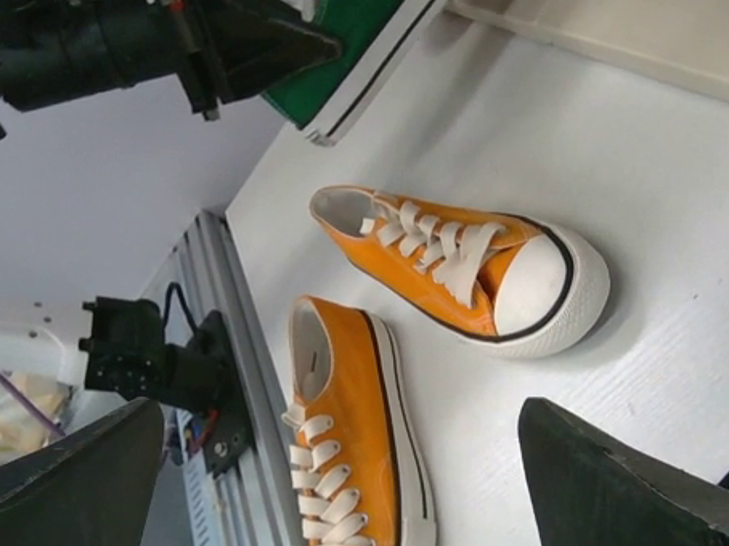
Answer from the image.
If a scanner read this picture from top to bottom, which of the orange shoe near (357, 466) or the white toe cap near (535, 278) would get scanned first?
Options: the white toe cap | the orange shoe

the white toe cap

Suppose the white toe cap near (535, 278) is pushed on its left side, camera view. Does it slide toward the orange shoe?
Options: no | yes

no

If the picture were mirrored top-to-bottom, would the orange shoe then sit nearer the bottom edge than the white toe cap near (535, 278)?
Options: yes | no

no

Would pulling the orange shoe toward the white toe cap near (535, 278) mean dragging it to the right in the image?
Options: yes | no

yes

